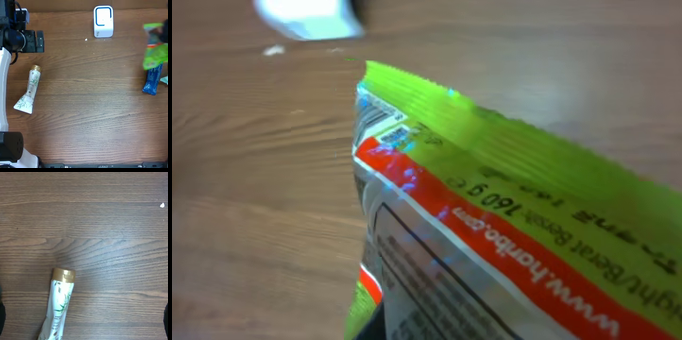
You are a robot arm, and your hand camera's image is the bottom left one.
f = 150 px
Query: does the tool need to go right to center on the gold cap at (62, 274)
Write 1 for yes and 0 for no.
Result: 0
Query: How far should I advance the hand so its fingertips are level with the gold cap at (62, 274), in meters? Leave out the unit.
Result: 0.185
